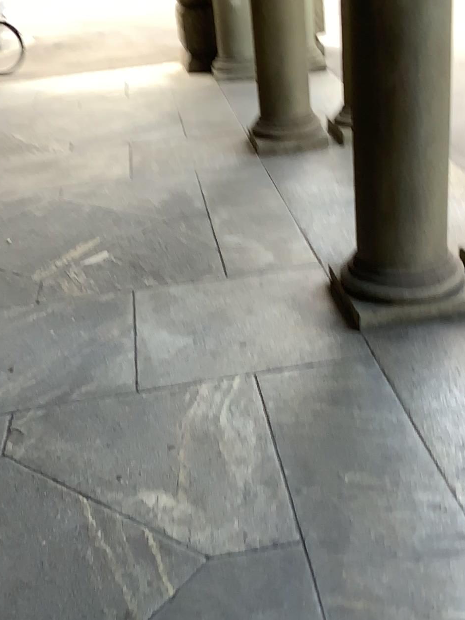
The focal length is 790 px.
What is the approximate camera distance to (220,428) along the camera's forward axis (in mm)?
2869

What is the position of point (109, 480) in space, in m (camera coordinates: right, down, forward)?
(-0.41, 0.57, 2.68)

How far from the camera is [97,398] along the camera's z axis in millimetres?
3135

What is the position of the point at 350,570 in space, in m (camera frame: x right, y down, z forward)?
(0.33, 0.73, 2.22)

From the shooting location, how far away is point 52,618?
2200 mm

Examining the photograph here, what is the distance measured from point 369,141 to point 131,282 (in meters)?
1.43

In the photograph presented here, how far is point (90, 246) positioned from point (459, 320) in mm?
2132

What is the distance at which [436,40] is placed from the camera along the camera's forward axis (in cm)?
315

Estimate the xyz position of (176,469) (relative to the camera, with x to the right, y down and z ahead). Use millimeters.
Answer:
(-190, 539, 2697)

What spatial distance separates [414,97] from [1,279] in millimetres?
2323

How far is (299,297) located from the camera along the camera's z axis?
368 cm

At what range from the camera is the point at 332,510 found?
7.99ft

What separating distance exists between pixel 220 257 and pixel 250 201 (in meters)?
0.80

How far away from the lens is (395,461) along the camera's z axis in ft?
8.53

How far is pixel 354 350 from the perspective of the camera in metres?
3.22

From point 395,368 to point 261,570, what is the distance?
3.61ft

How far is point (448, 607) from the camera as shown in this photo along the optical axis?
2076 mm
